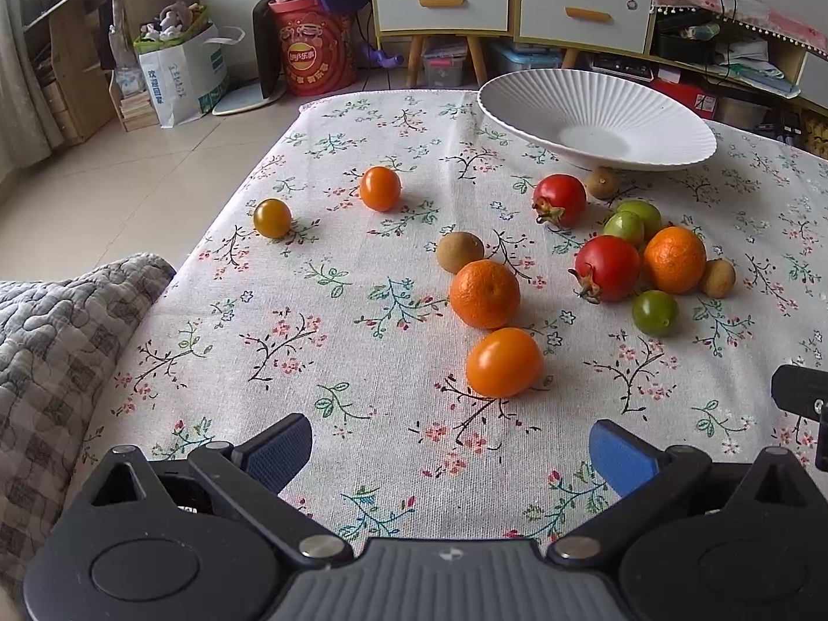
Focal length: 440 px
1. Does the orange cherry tomato at (507, 362) surpass 6 centimeters in width? Return JSON.
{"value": false}
2. Farther one, the red tomato at (607, 265) or the orange cherry tomato at (507, 362)? Return JSON.
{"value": "red tomato"}
3. Which has the larger depth value, the small brown fruit at (458, 249) or the white ribbed bowl at (591, 117)? Return JSON.
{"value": "white ribbed bowl"}
